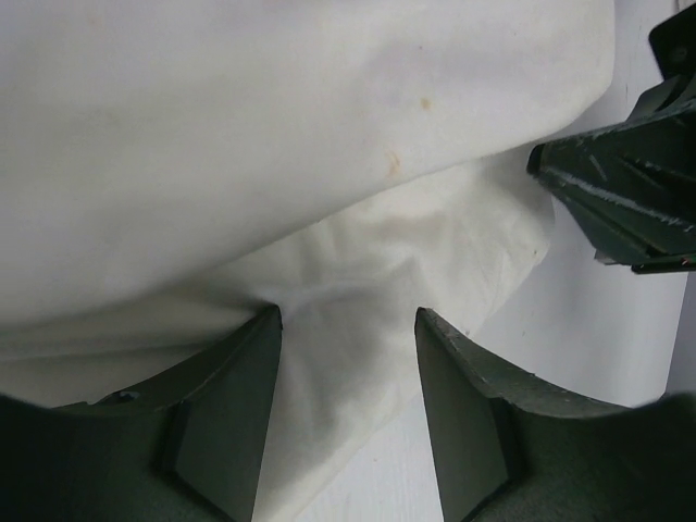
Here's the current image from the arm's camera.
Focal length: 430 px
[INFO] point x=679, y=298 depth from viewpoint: 553 mm
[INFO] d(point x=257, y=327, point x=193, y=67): 76 mm
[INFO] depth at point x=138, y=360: 131 mm
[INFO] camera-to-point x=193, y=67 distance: 121 mm
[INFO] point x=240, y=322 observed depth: 147 mm
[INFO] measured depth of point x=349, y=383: 175 mm
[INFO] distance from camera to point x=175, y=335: 135 mm
